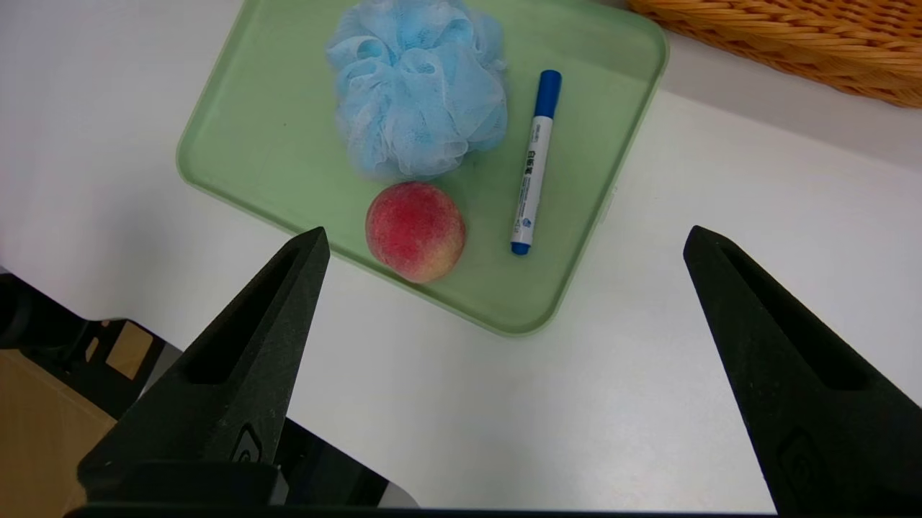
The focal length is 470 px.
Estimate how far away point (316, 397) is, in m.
0.392
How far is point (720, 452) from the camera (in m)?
0.321
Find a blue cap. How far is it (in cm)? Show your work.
Pixel: (552, 80)
Edges: (544, 116), (552, 70)
Size in the image = √((552 − 544)² + (116 − 70)²) = 47 px
Actual size ≈ 3.7 cm
Depth = focal length × actual size / size in the image = 470 × 3.7 / 47 = 37.0 cm
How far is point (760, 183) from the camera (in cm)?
33.8
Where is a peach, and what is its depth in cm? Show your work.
Pixel: (414, 221)
Edges: (374, 201), (458, 259)
Size in the image = √((458 − 374)² + (259 − 201)²) = 102 px
Actual size ≈ 7.3 cm
Depth = focal length × actual size / size in the image = 470 × 7.3 / 102 = 33.6 cm
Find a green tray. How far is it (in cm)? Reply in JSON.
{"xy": [261, 153], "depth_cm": 43.1}
